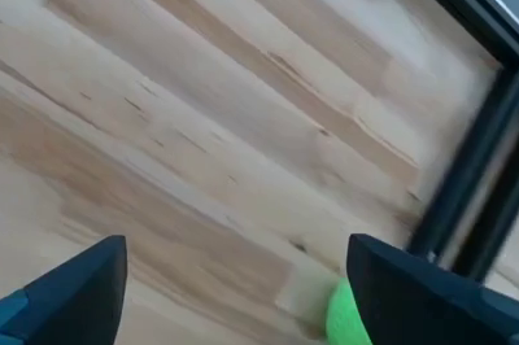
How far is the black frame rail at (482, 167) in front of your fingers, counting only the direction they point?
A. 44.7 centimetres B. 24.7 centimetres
B. 24.7 centimetres
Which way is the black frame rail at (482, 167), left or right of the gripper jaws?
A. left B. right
B. right
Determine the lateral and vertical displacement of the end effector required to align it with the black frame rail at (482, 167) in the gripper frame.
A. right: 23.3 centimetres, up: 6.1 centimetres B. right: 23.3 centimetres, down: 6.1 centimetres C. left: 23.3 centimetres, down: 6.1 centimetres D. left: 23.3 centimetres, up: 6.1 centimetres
B. right: 23.3 centimetres, down: 6.1 centimetres
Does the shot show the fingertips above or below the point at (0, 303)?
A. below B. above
B. above
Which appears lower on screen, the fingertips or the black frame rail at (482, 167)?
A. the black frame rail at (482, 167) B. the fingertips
B. the fingertips
